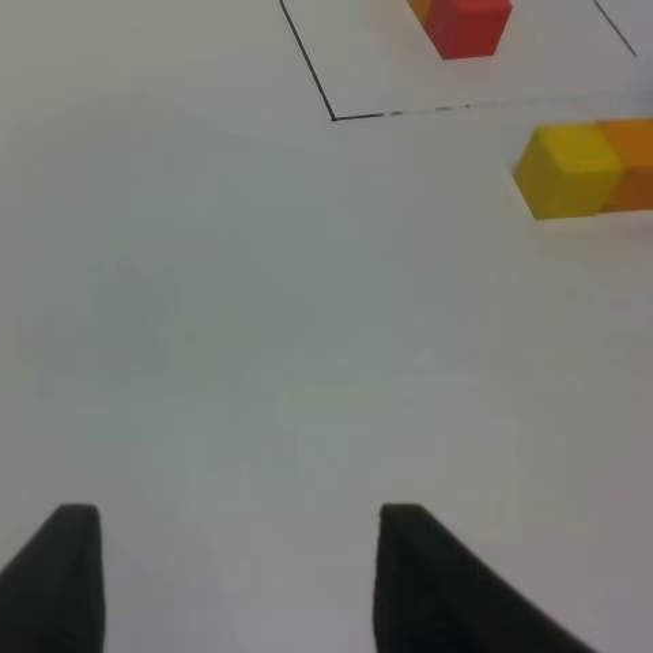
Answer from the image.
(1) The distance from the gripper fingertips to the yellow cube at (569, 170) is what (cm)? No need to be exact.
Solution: Roughly 42 cm.
